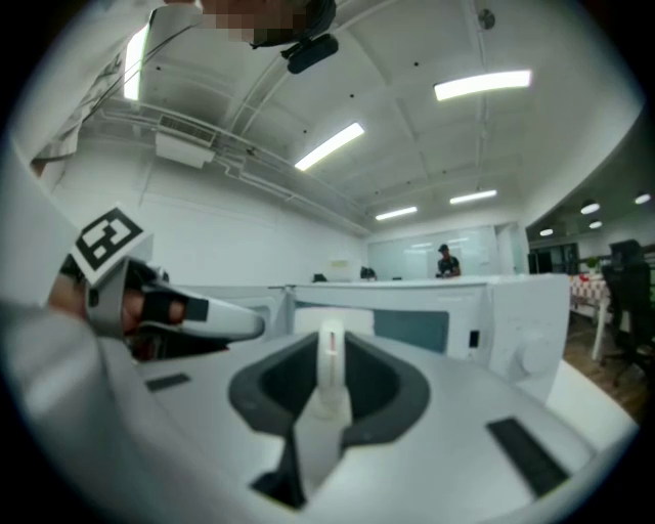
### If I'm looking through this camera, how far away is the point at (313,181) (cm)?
389.3 centimetres.

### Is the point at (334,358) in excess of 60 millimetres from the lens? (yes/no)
Yes.

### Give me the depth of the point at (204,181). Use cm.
231.3 centimetres.

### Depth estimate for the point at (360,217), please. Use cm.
557.9 centimetres.

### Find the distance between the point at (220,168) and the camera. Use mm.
2560 millimetres.

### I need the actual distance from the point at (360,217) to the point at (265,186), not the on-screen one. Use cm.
365.1 centimetres.

